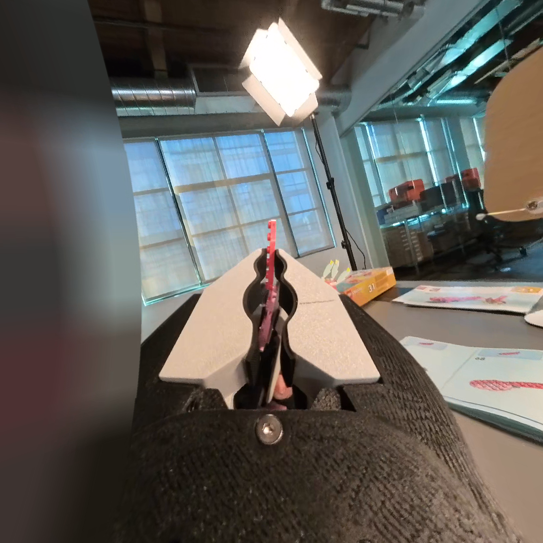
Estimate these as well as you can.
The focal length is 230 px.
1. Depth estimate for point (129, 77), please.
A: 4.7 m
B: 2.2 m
B
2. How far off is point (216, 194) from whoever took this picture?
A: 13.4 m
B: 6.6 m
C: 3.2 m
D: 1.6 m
C
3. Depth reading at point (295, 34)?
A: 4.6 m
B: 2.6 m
B
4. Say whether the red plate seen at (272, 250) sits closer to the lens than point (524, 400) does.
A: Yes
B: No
A
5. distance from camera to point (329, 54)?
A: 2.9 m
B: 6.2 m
A
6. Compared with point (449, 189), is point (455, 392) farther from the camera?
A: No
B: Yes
A
